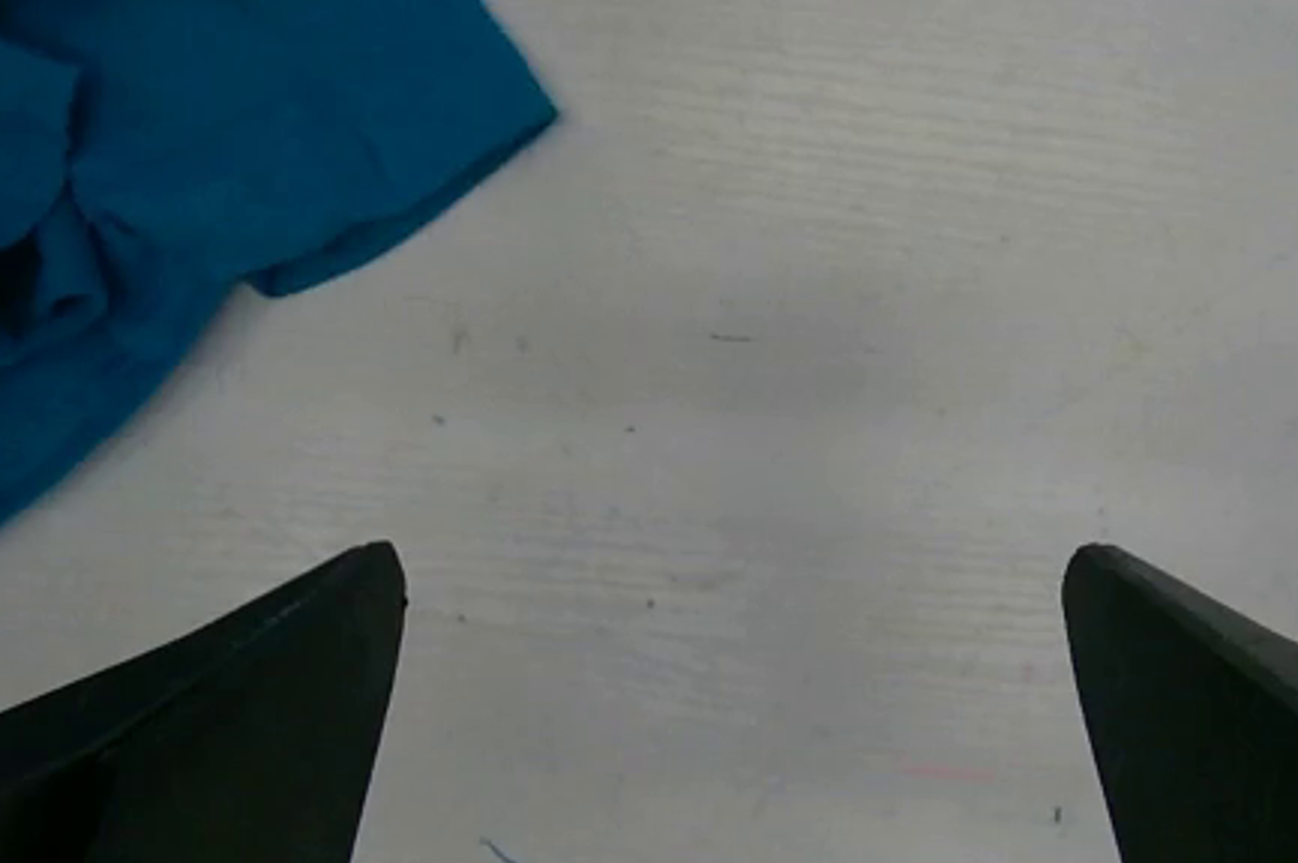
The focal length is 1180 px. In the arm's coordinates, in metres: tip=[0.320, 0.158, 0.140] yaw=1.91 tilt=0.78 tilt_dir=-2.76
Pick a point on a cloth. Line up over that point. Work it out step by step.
Cloth: pixel (124, 46)
Where the gripper would land: (759, 455)
Gap right in the picture ≈ -0.141 m
Gap up in the picture ≈ 0.093 m
Picture right, in the arm's axes = (cos(yaw), sin(yaw)) = (cos(1.91), sin(1.91)) = (-0.333, 0.943)
Picture up, in the arm's axes = (-sin(yaw), cos(yaw)) = (-0.943, -0.333)
Move = gap right × picture right + gap up × picture up = -0.141 × (-0.333, 0.943) + 0.093 × (-0.943, -0.333) = (-0.041, -0.164) m
New position = tip + move = (0.320, 0.158) + (-0.041, -0.164) = (0.279, -0.006) m
Distance to move = √((-0.041)² + (-0.164)²) = 0.169 m
Lined up to begin with (within 0.02 m)? 0.169 ≥ 0.02, so no
